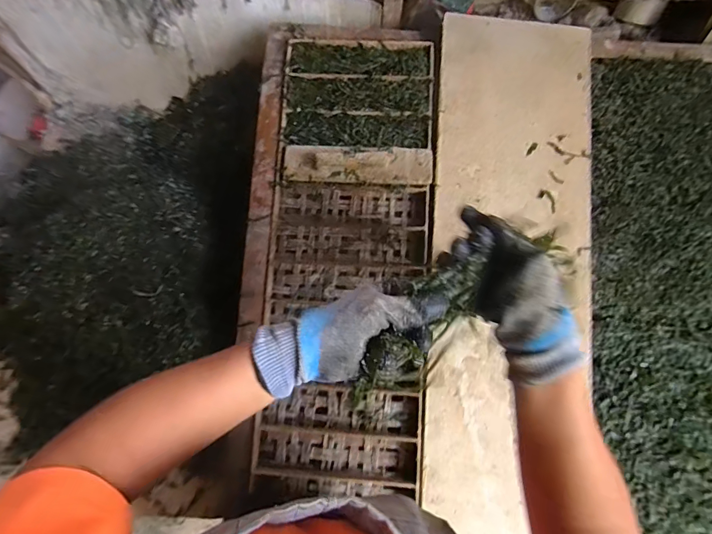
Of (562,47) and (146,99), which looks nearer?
(562,47)

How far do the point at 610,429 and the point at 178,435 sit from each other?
56.6 centimetres

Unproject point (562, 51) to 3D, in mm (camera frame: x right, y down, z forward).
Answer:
(316, -330, 605)

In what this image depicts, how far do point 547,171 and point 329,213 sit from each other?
33.4cm

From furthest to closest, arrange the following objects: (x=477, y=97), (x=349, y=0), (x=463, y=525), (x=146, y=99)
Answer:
(x=146, y=99)
(x=349, y=0)
(x=477, y=97)
(x=463, y=525)

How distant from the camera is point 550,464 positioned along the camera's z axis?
340 mm

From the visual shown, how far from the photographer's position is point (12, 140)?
1331 millimetres

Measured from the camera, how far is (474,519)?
0.534 m

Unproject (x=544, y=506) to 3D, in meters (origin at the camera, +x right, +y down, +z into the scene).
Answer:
(0.161, 0.204, 0.336)

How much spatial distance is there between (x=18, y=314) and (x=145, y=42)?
525mm

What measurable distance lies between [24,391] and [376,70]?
0.799 metres

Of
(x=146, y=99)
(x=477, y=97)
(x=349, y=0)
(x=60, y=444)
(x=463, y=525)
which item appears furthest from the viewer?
(x=146, y=99)

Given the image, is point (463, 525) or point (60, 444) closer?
point (60, 444)

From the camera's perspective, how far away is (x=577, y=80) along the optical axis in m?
0.611

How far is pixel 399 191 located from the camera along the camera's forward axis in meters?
0.597

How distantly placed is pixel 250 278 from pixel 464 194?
33.6cm

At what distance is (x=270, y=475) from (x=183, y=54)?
2.473ft

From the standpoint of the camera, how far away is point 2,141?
51.55 inches

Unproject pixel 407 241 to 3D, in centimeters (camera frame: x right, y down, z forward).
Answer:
(7.9, -3.9, 60.5)

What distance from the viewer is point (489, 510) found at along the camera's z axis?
53.4 cm

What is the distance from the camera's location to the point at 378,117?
0.610 m

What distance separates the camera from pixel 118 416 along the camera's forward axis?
0.991ft

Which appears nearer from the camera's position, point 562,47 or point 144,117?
point 562,47
